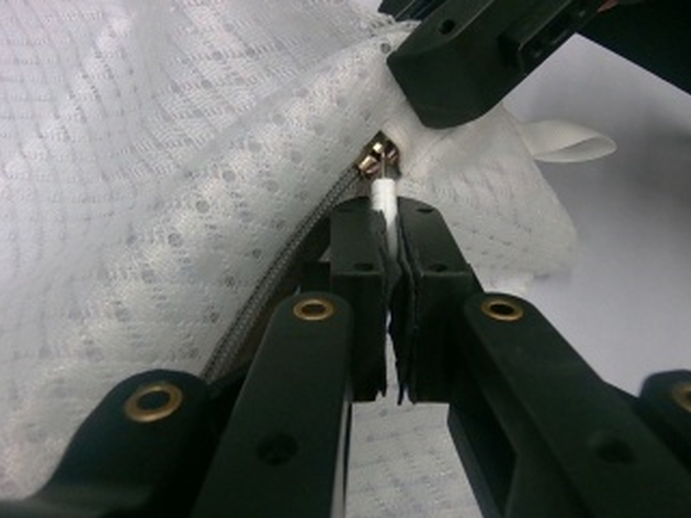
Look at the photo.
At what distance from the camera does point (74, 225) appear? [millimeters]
134 mm
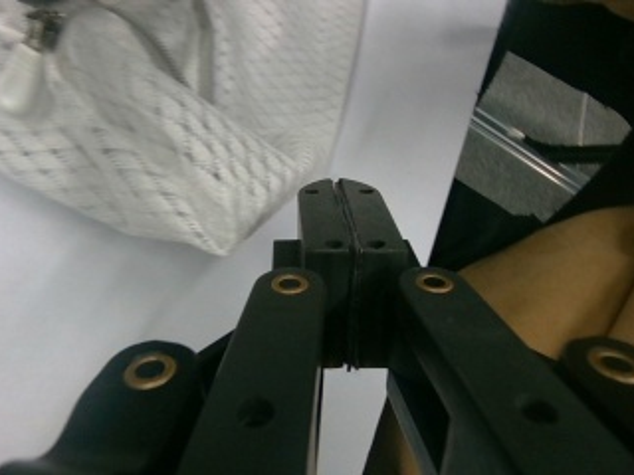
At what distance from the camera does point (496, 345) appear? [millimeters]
63 mm
